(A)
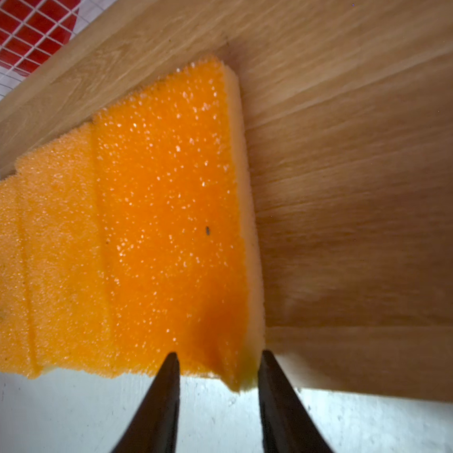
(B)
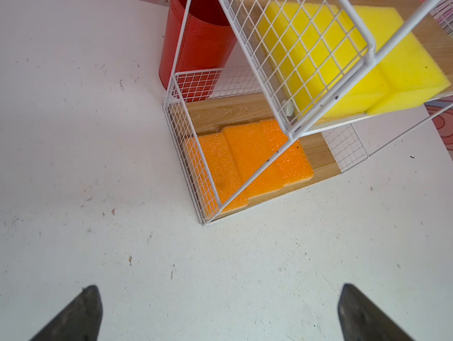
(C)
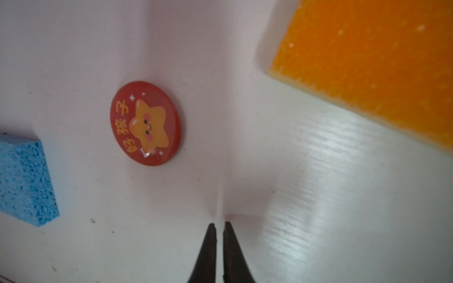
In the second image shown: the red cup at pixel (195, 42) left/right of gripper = left
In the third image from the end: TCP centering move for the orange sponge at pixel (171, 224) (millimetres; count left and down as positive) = [16, -36]
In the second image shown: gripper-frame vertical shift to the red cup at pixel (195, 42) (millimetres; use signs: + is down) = -50
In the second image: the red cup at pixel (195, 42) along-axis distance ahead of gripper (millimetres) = 329
